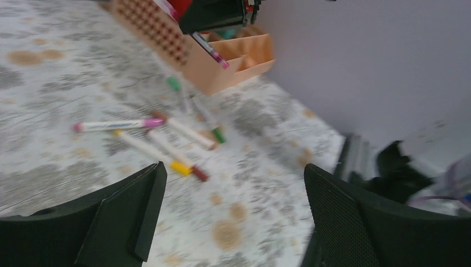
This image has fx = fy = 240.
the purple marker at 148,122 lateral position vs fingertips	left by 141 mm
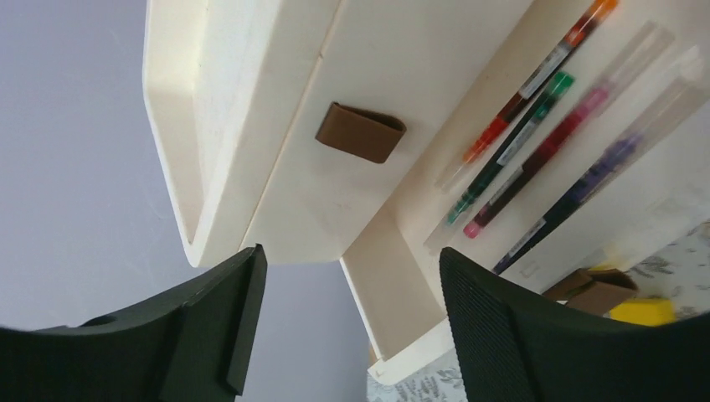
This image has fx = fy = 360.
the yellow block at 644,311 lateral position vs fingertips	right by 173 mm
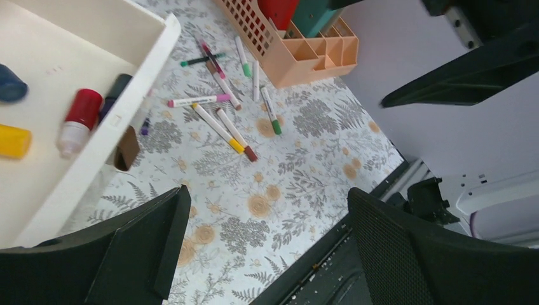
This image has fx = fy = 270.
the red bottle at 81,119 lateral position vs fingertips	left by 148 mm
